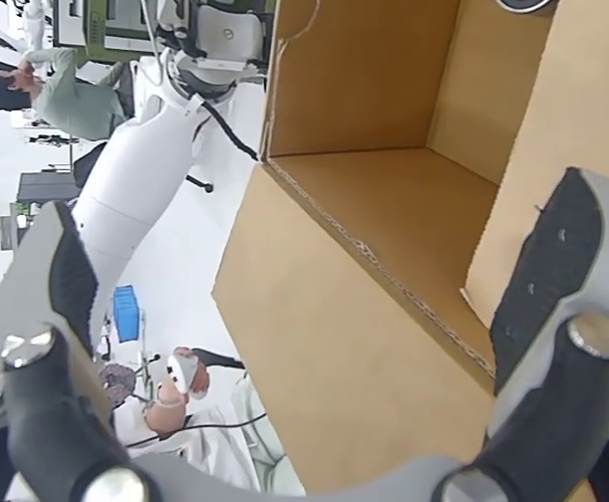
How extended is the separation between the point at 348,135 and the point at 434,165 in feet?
0.232

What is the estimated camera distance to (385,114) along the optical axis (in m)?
0.347

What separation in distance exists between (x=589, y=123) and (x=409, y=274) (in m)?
0.105

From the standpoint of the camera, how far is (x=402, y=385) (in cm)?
21.2

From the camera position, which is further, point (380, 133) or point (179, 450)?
point (179, 450)

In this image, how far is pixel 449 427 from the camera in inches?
7.55

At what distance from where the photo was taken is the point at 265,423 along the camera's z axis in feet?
3.104

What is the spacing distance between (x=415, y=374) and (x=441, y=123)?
235 mm

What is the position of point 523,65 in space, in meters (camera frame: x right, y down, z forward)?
(0.146, -0.124, 0.298)

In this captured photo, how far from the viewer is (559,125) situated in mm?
156

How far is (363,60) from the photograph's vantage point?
1.039 ft

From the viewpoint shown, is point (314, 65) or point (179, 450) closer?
point (314, 65)

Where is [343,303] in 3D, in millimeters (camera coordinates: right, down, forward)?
(18, 25, 244)

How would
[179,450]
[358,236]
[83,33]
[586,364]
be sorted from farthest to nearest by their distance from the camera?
[83,33] > [179,450] > [358,236] > [586,364]

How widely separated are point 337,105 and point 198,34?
13.1 centimetres

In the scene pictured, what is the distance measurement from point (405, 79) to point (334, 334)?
0.656 ft

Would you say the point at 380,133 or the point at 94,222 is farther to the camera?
the point at 94,222

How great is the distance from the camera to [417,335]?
0.203 meters

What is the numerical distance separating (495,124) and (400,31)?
0.096 meters

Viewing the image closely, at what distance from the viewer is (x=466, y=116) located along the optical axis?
1.143 feet

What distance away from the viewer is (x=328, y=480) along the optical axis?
25.8cm

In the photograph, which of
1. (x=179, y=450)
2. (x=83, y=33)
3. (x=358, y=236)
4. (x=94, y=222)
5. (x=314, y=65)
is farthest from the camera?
(x=83, y=33)

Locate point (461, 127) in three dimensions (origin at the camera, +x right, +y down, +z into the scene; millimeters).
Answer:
(120, -95, 355)
